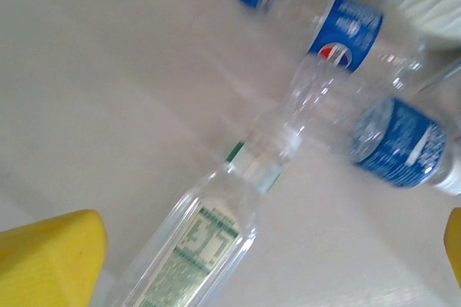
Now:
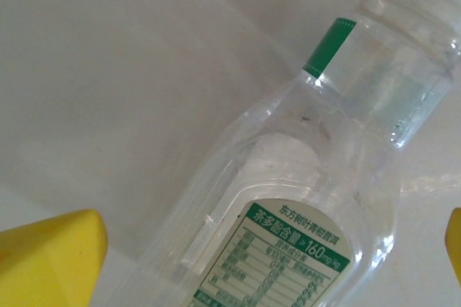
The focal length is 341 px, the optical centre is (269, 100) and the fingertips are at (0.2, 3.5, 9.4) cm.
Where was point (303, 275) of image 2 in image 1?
[219, 239]
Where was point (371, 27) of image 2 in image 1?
[252, 146]
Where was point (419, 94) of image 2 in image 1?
[269, 172]
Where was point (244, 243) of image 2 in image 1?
[197, 224]
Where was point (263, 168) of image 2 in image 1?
[206, 196]
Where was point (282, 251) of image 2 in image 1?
[211, 228]
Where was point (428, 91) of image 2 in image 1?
[273, 171]
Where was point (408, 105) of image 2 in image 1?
[265, 176]
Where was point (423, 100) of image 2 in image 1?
[270, 175]
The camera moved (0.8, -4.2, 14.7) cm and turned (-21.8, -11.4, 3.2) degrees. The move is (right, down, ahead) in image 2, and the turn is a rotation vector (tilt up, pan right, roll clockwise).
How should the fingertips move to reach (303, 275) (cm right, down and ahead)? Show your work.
In image 1: (219, 239)
Lens distortion: small
Corrected for the turn = (219, 239) rotated by (21.8, 11.4, -3.2) degrees = (293, 102)
Disparity in y = 102 − 275 = -173 px
Pixels from centre = 102 − 100 = 2 px
Depth = (focal length × move down − pixels from centre × move ahead) / disparity = (341 × (-4.2) − 2 × 14.7) / (-173) = (-1432.2 − 29.4) / (-173) = -1461.6 / (-173) = 8.4 cm
Right of the camera = (x − centre x) × depth / focal length = (303 − 269) × 8.4 / 341 = 0.8 cm
Down from the camera = (y − centre y) × depth / focal length = (275 − 100) × 8.4 / 341 = 4.3 cm
Offset = (right, down, depth) − fingertips = (0.8, 4.3, 8.4) − (0.2, 3.5, 9.4) = (0.6, 0.8, -1.0) cm
Would closing now pinch that exact spot? yes
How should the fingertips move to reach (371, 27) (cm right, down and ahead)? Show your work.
In image 1: (252, 146)
Lens distortion: small
Corrected for the turn = (252, 146) rotated by (21.8, 11.4, -3.2) degrees = (320, 13)
Disparity in x = 320 − 371 = -51 px
Pixels from centre = 320 − 269 = 51 px
Depth = (focal length × move right − pixels from centre × move ahead) / disparity = (341 × 0.8 − 51 × 14.7) / (-51) = (272.8 − 749.7) / (-51) = -476.9 / (-51) = 9.4 cm
Right of the camera = (x − centre x) × depth / focal length = (371 − 269) × 9.4 / 341 = 2.8 cm
Down from the camera = (y − centre y) × depth / focal length = (27 − 100) × 9.4 / 341 = -2.0 cm
Offset = (right, down, depth) − fingertips = (2.8, -2.0, 9.4) − (0.2, 3.5, 9.4) = (2.6, -5.5, 0.0) cm
Would closing now pinch that exact spot? no
